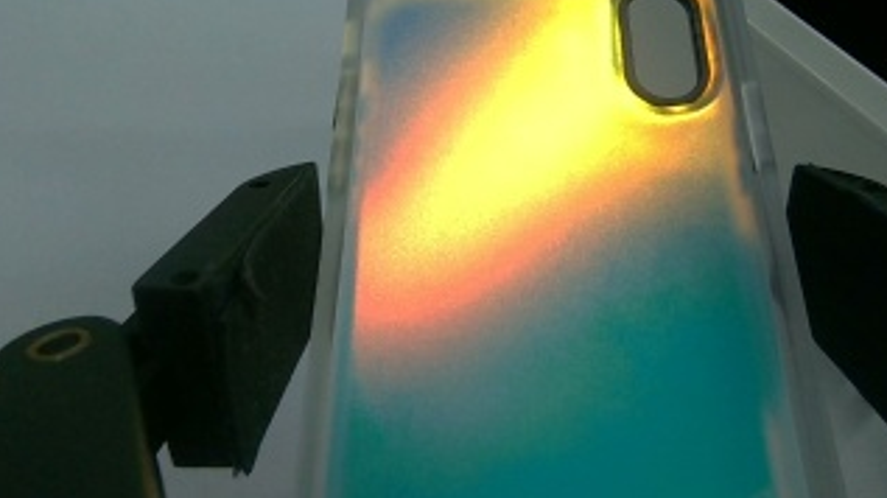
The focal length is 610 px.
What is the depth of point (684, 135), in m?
0.088
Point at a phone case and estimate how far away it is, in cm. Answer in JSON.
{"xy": [558, 390], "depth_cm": 7.6}
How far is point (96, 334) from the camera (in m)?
0.065
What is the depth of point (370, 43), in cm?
9.6
